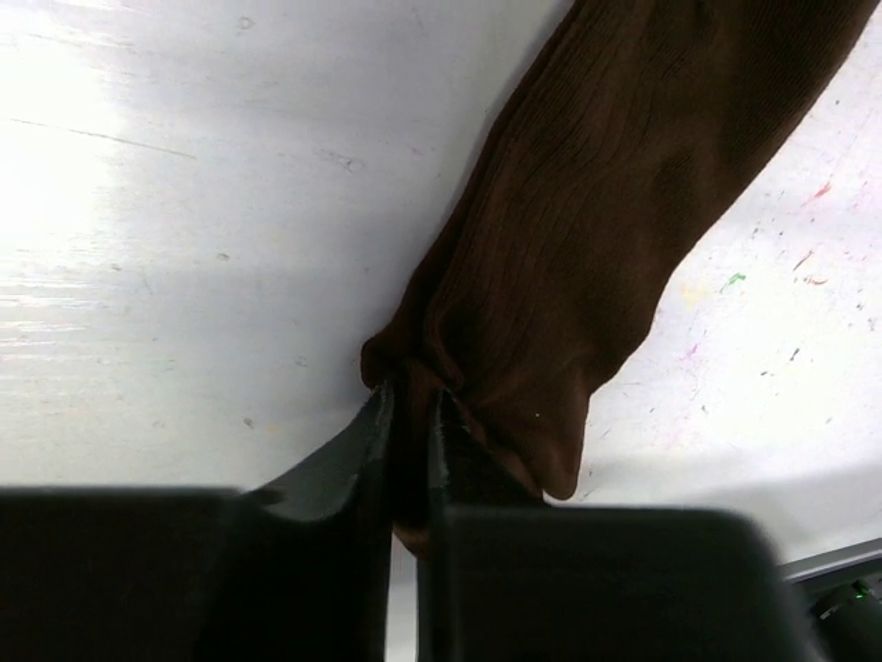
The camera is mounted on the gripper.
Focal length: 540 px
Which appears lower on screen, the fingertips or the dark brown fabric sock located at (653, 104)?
the fingertips

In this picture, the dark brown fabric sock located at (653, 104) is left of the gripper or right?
right

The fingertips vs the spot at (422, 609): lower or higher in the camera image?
higher

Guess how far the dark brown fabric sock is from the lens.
5.4 in

